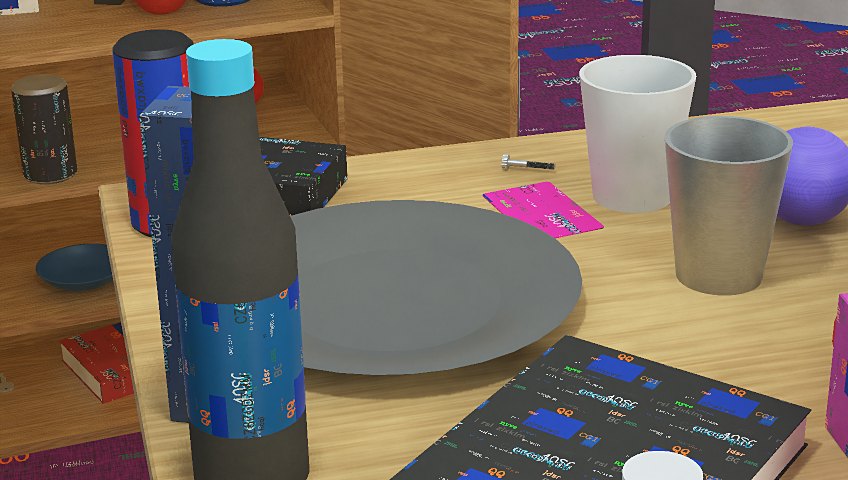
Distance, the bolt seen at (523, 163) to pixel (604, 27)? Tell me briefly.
I get 248.7 cm.

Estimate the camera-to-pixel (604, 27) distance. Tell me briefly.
Roughly 360.3 cm.

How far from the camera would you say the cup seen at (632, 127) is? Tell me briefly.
It's about 107.3 cm away.

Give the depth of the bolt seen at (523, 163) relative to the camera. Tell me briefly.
Approximately 117.4 cm.

